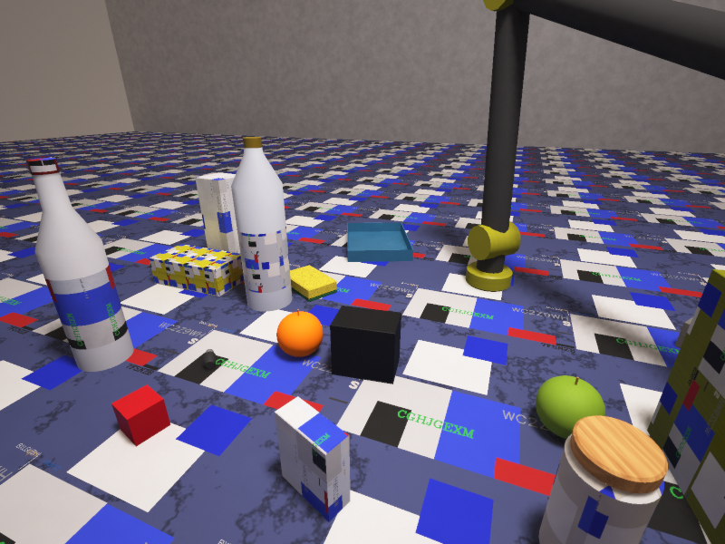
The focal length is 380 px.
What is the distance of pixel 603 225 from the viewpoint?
1.238m

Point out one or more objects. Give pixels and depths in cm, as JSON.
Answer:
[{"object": "bottle", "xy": [78, 276], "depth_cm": 51.6}, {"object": "sponge", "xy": [312, 283], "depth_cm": 78.3}, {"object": "box", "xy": [198, 269], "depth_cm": 78.0}]

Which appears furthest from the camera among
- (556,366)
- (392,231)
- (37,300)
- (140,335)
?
(392,231)

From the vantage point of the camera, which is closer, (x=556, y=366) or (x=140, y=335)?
(x=556, y=366)

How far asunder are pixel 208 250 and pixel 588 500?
80.0cm

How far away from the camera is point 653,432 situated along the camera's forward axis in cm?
45.4

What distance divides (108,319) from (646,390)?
772 millimetres

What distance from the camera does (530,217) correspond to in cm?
132.4

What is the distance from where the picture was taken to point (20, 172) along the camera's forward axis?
2136mm

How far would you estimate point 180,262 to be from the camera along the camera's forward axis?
0.797 m

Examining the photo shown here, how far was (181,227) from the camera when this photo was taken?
1.221 meters

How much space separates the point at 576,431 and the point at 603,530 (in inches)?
2.73

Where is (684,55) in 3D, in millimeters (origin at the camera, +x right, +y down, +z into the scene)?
(365, -245, 435)

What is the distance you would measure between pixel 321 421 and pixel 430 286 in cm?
51.4

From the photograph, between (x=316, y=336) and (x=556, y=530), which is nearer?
(x=556, y=530)

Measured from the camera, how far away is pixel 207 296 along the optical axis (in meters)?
0.792

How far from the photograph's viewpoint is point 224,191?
0.843 m

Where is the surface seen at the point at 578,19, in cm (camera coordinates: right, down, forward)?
(30.3, -35.4, 53.9)
